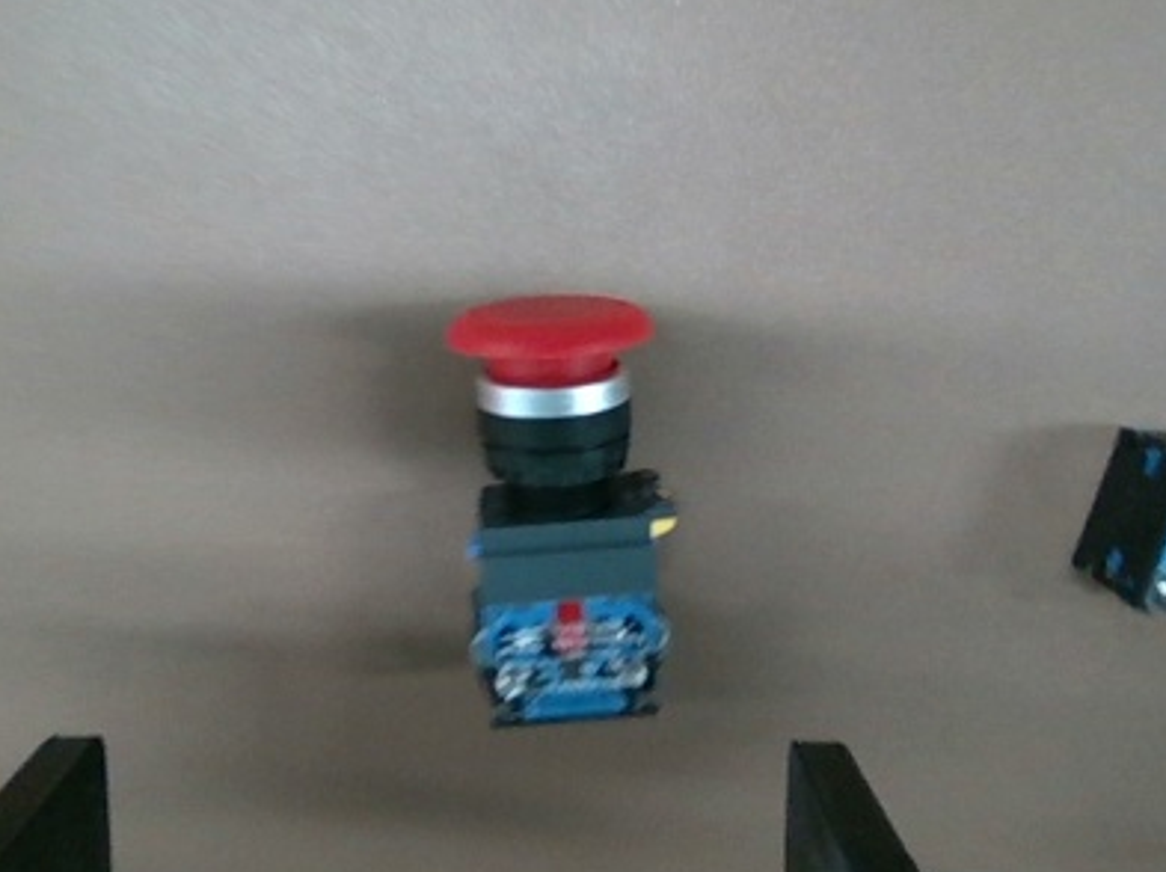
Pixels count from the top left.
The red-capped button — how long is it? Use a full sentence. The object referred to as the red-capped button is roughly 3.5 cm long.
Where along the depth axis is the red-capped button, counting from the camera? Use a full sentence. The image puts the red-capped button at a depth of 20.4 cm.
